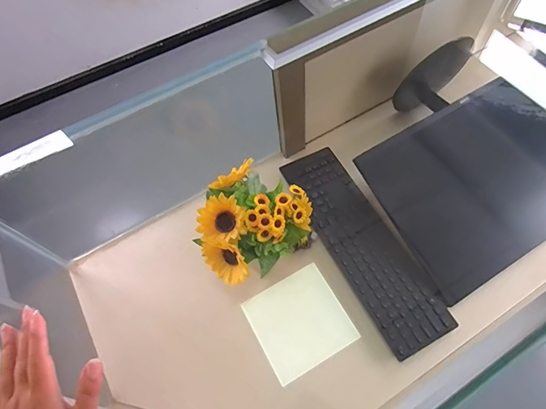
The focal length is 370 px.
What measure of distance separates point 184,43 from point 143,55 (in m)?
0.236

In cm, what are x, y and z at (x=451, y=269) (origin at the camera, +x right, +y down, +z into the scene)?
(32.2, 11.8, 65.8)

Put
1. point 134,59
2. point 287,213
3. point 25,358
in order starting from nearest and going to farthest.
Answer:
point 25,358
point 287,213
point 134,59

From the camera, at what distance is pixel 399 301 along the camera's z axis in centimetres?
64.7

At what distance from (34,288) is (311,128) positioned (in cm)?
70.9

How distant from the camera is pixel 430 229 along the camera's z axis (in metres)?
0.685

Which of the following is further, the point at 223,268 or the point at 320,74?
the point at 320,74

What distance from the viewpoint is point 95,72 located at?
1.999 m

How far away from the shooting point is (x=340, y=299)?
69.0cm

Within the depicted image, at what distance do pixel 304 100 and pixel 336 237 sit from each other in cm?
27.4

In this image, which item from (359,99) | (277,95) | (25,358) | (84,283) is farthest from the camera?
(359,99)

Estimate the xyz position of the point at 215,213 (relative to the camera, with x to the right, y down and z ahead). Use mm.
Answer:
(-96, 16, 636)

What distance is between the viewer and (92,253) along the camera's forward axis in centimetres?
76.0

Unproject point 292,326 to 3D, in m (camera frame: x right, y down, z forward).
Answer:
(0.039, 0.237, 0.719)

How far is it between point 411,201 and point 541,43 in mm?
2291

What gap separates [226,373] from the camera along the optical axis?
745mm

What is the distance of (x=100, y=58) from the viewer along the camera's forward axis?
6.390 ft

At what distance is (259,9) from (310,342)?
79.03 inches

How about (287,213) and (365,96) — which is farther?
(365,96)

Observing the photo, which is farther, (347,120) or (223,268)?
(347,120)

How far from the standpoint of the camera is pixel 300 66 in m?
0.646

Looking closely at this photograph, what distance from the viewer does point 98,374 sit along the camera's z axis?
1.134ft

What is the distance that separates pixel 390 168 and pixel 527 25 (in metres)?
2.321
